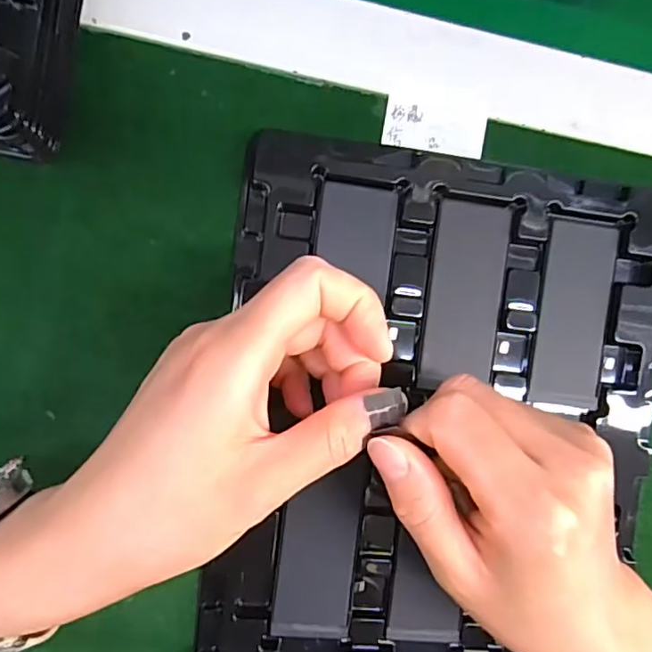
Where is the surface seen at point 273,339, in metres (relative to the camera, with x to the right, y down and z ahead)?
(-0.016, 0.005, 0.181)

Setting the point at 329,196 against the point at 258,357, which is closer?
the point at 258,357

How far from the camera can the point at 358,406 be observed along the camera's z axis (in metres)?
0.191

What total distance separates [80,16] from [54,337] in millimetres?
143

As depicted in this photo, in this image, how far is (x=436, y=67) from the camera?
11.17 inches

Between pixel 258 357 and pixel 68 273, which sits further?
pixel 68 273

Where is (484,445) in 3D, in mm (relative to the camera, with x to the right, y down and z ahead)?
(50, 38, 177)

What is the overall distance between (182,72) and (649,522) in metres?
0.328

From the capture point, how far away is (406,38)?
28.1cm

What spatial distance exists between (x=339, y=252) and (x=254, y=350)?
0.110 m

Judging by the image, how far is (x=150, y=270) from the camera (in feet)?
0.887

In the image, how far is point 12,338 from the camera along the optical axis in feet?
0.872

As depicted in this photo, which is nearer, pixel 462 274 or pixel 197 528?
pixel 197 528

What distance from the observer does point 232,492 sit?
176 mm

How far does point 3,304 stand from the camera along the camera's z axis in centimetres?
26.5

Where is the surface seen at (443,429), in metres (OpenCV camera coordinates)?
(0.038, 0.034, 0.181)

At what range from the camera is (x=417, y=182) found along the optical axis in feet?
0.902

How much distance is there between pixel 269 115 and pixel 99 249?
10.2 centimetres

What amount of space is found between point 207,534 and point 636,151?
0.273m

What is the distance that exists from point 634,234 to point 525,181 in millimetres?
63

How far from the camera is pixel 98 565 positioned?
0.175 m
